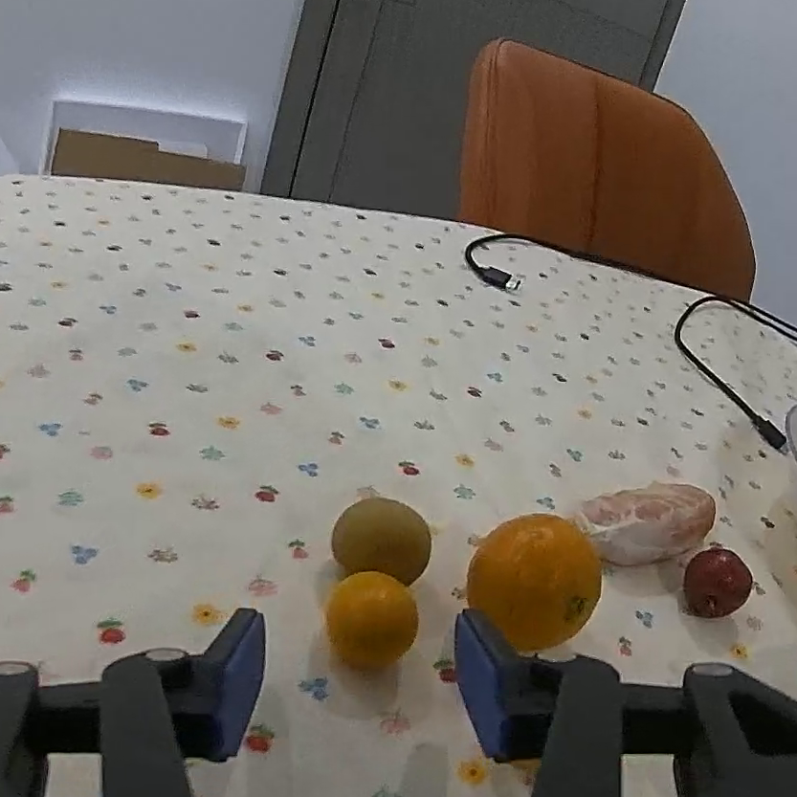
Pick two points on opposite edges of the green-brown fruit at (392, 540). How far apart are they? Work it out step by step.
True size: about 2.9 cm
Edges: (333, 529), (432, 548)
Size in the image = sqrt((432 - 333)^2 + (548 - 529)^2) = 101 px
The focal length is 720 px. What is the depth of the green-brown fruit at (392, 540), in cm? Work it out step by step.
Distance = focal length * true size / size in the image = 720 * 2.9 / 101 = 20.7 cm
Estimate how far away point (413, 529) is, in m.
0.202
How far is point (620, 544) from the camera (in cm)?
23.9
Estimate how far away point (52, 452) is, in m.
0.218
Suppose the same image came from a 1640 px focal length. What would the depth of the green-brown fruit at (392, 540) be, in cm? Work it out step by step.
Distance = focal length * true size / size in the image = 1640 * 2.9 / 101 = 47.1 cm
